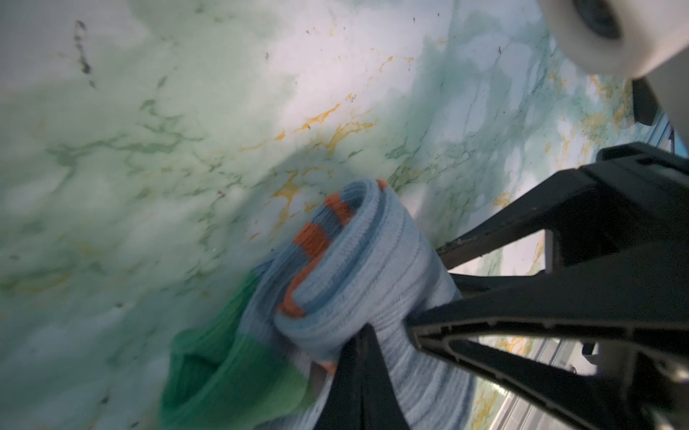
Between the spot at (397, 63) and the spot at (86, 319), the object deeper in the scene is the spot at (397, 63).
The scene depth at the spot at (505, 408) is 7.4 inches.
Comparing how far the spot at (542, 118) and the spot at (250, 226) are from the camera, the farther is the spot at (542, 118).
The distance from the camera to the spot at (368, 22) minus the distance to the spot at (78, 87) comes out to 1.6 inches.
